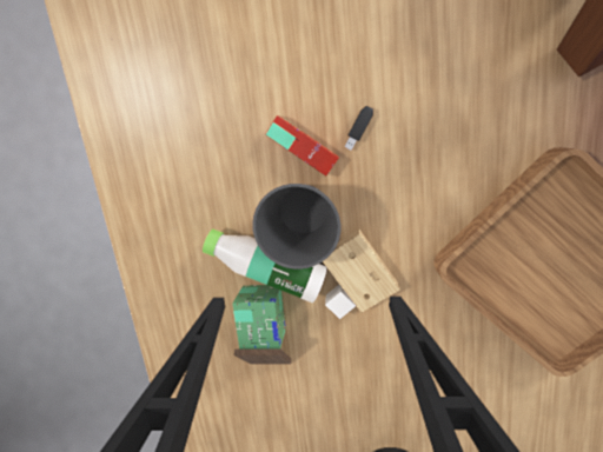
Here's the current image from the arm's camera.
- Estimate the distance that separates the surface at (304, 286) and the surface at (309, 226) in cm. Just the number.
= 7.1
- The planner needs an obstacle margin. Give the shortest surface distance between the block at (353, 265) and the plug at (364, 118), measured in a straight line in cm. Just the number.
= 9.2
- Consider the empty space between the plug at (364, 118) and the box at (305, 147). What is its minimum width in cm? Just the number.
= 1.3
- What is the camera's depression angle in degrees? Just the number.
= 73
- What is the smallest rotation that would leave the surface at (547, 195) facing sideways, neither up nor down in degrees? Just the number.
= 90
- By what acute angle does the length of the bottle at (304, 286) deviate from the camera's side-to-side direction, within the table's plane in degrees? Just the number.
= 21
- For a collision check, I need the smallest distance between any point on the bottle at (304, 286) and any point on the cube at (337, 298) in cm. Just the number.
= 1.6
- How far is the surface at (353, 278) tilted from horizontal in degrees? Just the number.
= 0
